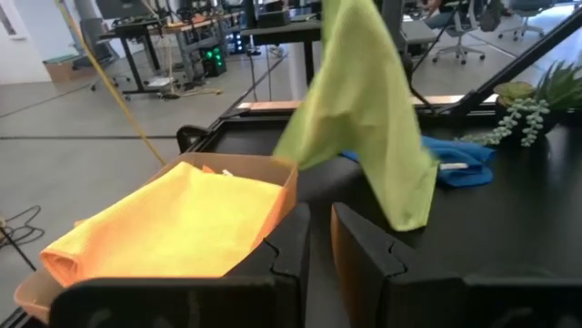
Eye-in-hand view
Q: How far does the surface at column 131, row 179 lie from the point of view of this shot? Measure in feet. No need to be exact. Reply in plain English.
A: In camera coordinates, the surface at column 131, row 179 has a depth of 8 ft.
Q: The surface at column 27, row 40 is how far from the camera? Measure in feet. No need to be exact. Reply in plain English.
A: The camera's distance to the surface at column 27, row 40 comes out to 16 ft.
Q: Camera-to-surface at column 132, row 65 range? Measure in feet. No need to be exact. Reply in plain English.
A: The distance from the camera to the surface at column 132, row 65 is 14 ft.
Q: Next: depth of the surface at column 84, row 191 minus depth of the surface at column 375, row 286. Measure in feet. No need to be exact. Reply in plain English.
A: The surface at column 84, row 191 sits deeper in the scene than the surface at column 375, row 286, by 7 ft.
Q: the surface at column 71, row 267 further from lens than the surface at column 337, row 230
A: yes
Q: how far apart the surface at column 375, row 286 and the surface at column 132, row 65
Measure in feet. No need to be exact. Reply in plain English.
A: The surface at column 132, row 65 lies at a distance from the surface at column 375, row 286 of about 17 ft.
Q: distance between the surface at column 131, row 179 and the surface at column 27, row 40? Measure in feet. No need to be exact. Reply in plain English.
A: The surface at column 27, row 40 lies at a distance from the surface at column 131, row 179 of about 15 ft.
